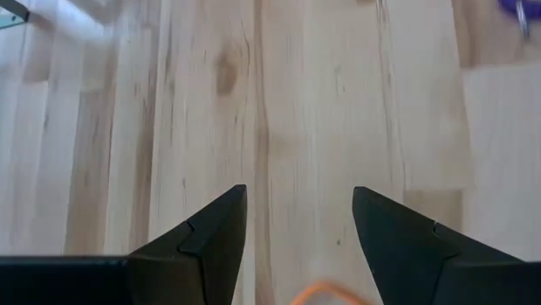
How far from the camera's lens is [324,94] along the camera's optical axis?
0.627ft

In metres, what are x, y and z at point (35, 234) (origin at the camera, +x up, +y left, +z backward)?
(-0.075, 0.214, -0.256)

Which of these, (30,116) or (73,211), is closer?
(73,211)

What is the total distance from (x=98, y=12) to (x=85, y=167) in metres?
0.153

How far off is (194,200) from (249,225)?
48 mm

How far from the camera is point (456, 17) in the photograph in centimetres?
17.2

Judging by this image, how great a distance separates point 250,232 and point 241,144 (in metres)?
0.061

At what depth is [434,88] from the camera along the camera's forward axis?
0.170m

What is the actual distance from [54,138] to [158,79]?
0.124 meters

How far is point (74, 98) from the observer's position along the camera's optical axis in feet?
0.881

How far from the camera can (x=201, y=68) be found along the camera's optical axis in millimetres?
227

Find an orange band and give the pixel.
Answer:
[328, 294]

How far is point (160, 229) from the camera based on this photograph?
21.5cm

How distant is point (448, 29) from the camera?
172 mm

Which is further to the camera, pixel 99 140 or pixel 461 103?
pixel 99 140

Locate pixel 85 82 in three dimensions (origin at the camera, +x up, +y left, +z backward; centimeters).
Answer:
(6.6, 17.4, -26.7)

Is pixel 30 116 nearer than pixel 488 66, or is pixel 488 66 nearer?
pixel 488 66

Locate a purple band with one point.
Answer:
(511,7)

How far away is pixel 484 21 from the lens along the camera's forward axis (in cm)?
16.7
